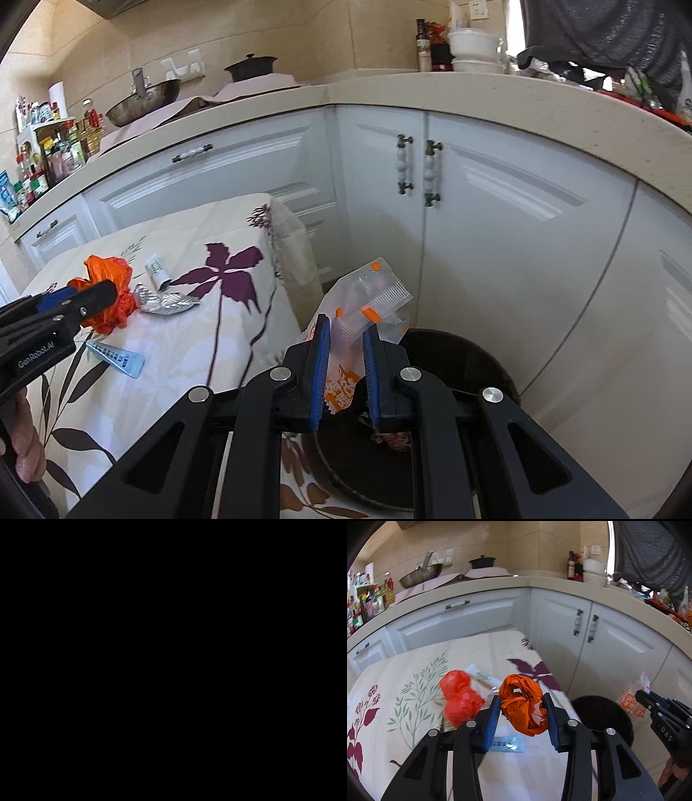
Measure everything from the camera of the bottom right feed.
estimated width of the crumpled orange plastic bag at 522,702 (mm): 34
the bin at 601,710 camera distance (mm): 418
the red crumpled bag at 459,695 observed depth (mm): 166
